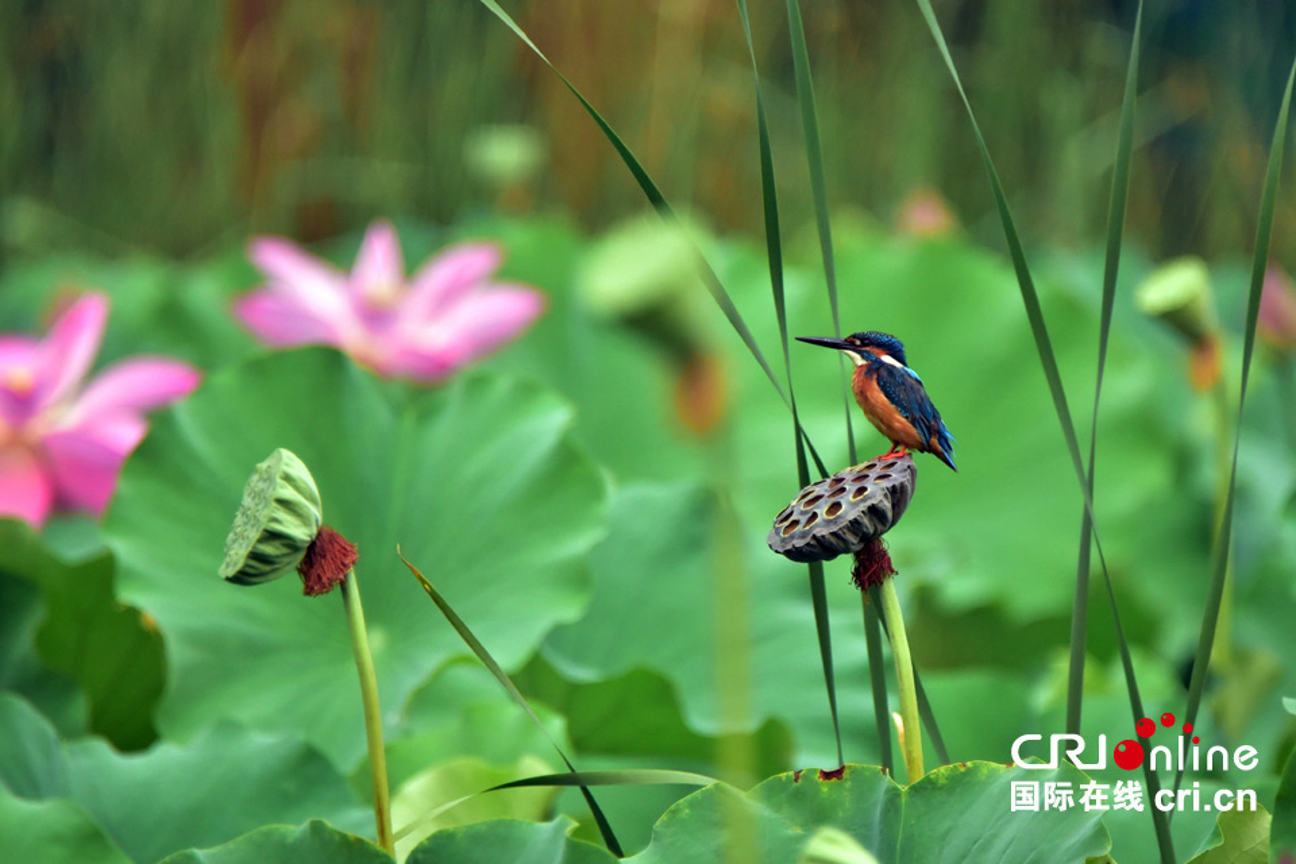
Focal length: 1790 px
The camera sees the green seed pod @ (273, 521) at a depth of 1175 mm.
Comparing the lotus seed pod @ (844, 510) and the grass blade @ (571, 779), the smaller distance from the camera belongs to the lotus seed pod.
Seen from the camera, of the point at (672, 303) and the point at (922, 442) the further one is the point at (922, 442).
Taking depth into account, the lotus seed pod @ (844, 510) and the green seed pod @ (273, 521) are 381 mm apart.
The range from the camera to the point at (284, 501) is 1185 mm.
